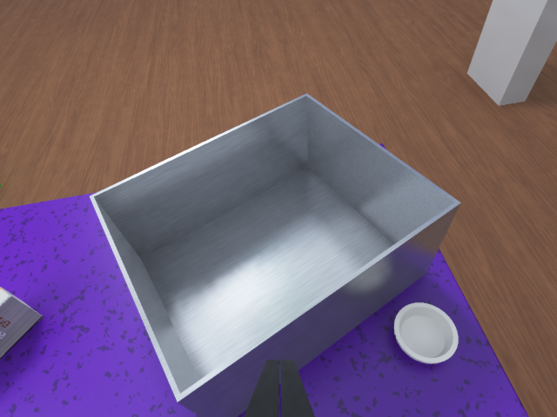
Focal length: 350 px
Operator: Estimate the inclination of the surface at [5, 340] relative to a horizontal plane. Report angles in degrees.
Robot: 90
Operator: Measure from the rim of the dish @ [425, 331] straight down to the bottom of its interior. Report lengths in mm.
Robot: 11
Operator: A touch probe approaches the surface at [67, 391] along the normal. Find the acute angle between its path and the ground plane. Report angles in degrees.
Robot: 90
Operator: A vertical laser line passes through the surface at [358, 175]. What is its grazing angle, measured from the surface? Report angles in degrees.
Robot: 0
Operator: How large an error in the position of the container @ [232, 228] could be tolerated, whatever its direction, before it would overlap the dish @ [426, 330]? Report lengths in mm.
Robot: 15
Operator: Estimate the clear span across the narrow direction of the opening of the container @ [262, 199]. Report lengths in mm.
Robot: 183
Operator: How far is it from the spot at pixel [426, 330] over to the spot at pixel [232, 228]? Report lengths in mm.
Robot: 216
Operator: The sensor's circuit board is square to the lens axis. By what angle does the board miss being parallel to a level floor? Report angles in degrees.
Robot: 39
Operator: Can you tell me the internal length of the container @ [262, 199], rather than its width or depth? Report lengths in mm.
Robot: 223
